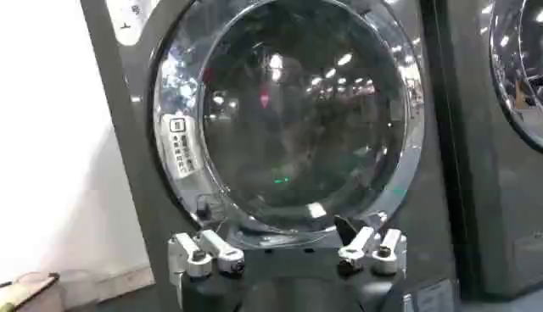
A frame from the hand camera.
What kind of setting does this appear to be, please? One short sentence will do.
It appears to be an indoor space with a white wall on the left.

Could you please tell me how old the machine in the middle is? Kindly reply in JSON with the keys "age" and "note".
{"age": null, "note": "The age of the machine can't be told from the photo."}

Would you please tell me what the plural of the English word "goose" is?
It is "geese".

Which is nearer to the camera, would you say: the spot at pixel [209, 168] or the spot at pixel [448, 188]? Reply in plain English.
The spot at pixel [209, 168] is in front.

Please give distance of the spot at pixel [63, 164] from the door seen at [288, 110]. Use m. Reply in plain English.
The distance is about 0.94 metres.

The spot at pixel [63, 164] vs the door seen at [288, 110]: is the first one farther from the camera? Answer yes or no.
yes

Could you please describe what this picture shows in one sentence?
A robot's gripper is in front of a dark grey front-loading machine, which looks like a washer or dryer, with a round, glossy, see-through door reflecting many lights, and part of a similar machine is visible on the right.

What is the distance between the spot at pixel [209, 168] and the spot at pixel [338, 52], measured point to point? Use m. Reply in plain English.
The distance is about 0.35 metres.

